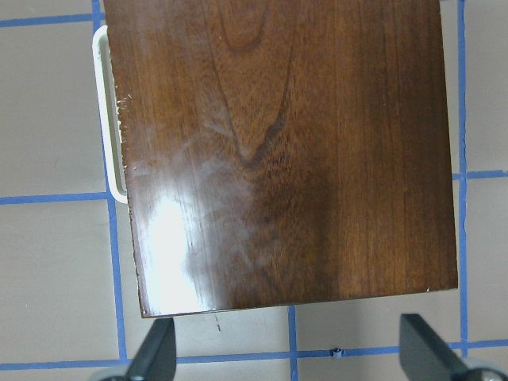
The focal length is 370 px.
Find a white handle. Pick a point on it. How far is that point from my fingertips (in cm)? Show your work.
Where the fingertips would meet: at (284, 324), depth ≈ 16.0 cm
White handle: at (99, 43), depth ≈ 33.9 cm
Ahead = object depth − fingertip depth = 33.9 − 16.0 = 17.9 cm
Right of the fingertips ≈ -15.7 cm
Down from the fingertips ≈ -19.5 cm
Distance = √(ahead² + right² + down²) = √(17.9² + (-15.7)² + (-19.5)²) = 30.8 cm
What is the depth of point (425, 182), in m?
0.29
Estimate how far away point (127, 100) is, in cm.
28.5
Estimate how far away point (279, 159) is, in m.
0.29
